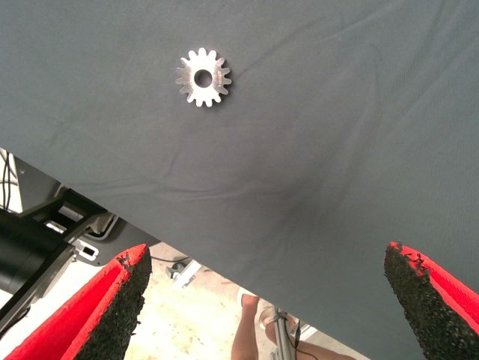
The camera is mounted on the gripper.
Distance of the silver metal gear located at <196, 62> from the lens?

Looks like 0.27m.

